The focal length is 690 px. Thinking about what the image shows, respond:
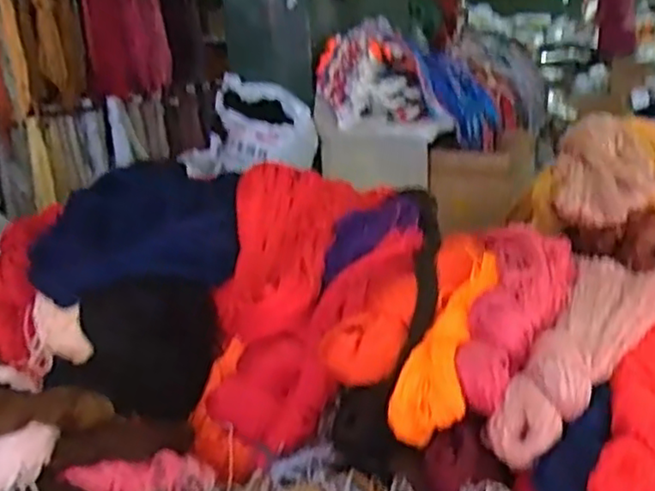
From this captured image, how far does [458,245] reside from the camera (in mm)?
816

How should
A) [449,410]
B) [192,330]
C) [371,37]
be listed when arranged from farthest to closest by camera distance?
1. [371,37]
2. [192,330]
3. [449,410]

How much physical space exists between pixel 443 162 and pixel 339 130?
1.366 feet

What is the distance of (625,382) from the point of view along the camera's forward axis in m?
0.631

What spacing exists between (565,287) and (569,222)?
0.265m

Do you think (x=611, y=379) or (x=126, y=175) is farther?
(x=126, y=175)

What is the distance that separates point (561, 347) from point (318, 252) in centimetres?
31.3

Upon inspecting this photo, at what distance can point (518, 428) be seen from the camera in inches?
24.27

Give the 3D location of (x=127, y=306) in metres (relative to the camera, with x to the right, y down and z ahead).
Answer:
(-0.237, 0.073, 0.819)

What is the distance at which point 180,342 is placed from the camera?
85.9cm

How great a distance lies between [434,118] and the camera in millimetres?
2525

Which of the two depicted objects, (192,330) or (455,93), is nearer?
(192,330)

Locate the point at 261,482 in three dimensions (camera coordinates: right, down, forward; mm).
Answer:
(-68, 245, 712)

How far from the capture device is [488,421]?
2.060 feet

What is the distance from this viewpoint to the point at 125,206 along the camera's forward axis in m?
0.960

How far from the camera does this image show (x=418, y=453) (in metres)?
0.659

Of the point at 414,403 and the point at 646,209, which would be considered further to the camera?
the point at 646,209

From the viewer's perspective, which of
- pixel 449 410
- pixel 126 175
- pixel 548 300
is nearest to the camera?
pixel 449 410

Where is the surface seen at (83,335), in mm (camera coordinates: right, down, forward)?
(-313, 115, 886)

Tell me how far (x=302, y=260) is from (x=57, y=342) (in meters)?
0.343

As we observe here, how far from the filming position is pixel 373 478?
685 millimetres

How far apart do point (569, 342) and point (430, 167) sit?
6.509ft

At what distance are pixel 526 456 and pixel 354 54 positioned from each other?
2105mm
